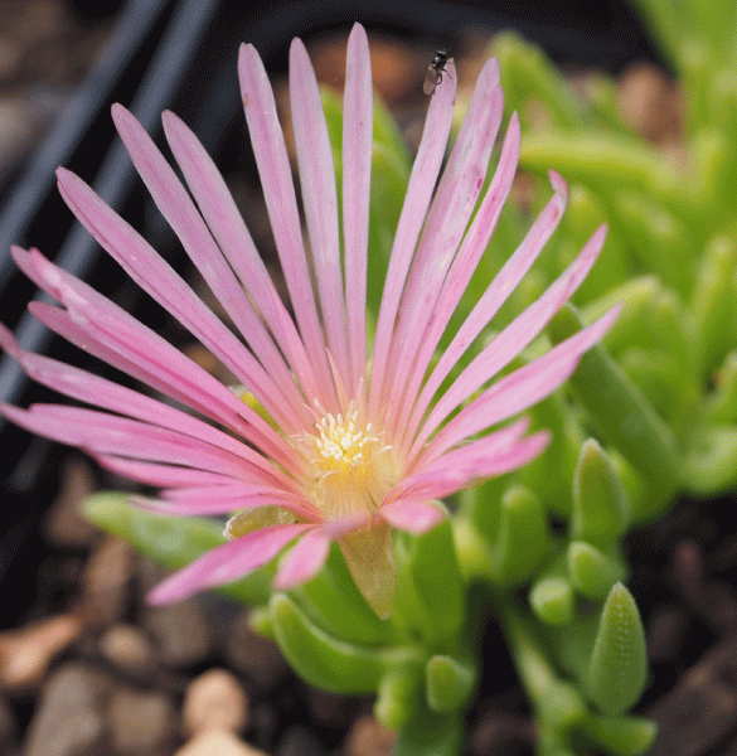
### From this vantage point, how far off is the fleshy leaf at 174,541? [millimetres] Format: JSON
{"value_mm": 83}

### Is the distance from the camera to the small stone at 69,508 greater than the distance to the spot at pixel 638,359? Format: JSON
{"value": true}

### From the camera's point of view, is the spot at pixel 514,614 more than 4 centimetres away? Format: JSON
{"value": true}

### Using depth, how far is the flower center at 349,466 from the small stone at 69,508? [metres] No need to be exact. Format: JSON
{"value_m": 0.04}

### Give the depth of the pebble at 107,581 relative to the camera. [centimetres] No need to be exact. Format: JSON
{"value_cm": 10}

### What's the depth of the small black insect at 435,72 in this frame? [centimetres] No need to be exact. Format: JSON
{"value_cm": 7}

